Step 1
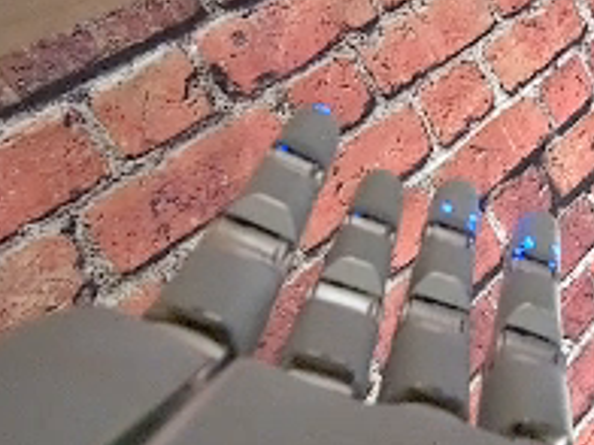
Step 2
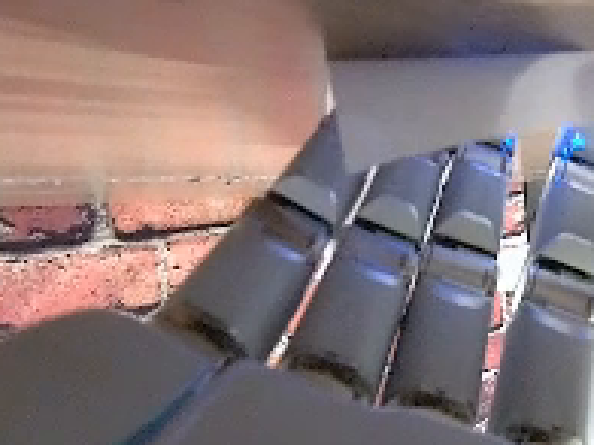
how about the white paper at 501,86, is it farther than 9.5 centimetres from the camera yep
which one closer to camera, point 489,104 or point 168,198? point 489,104
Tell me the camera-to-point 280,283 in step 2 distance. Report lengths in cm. 11.1 centimetres
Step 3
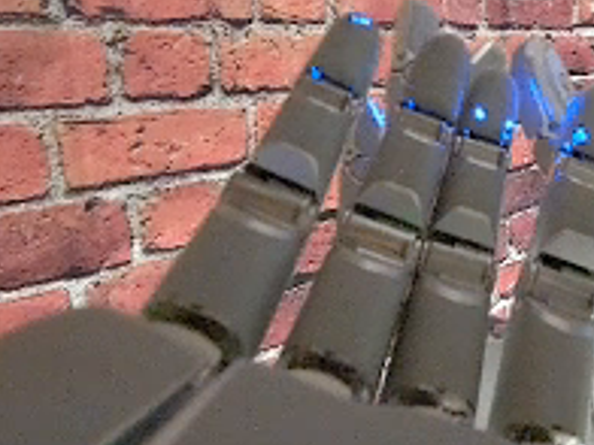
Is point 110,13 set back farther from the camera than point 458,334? yep
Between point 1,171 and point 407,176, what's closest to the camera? point 407,176
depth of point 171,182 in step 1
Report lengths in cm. 62.0 centimetres
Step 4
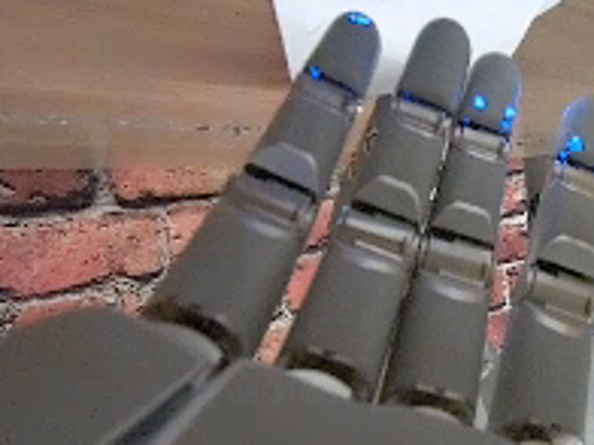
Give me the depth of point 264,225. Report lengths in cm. 11.3 centimetres
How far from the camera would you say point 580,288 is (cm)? 12.1 centimetres
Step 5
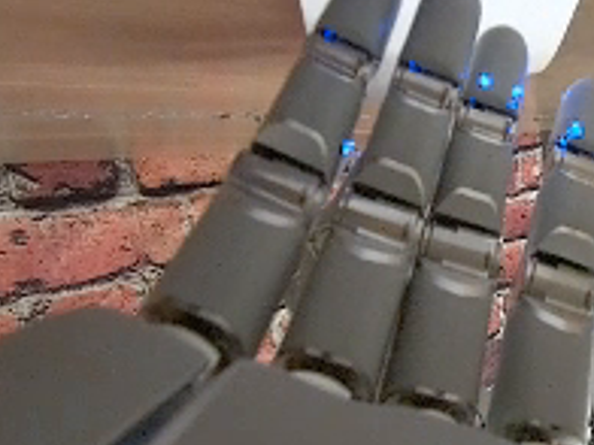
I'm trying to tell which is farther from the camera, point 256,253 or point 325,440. point 256,253
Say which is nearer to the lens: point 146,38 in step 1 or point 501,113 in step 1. point 146,38 in step 1
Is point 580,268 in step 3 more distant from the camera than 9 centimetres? yep
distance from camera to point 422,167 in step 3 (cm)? 13.3 centimetres
